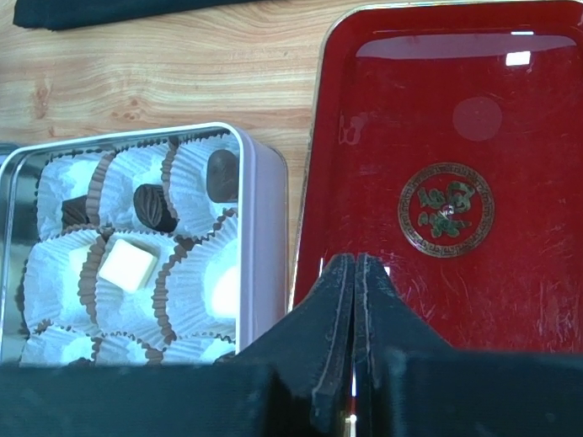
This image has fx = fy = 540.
How much distance separates the camera from the red tray near (479, 98)? -> 0.306m
What's the distance from my viewpoint to the spot at pixel (445, 316)? -> 0.297m
What's the distance between the spot at pixel (159, 94) and the red tray near (479, 98)? -> 0.229m
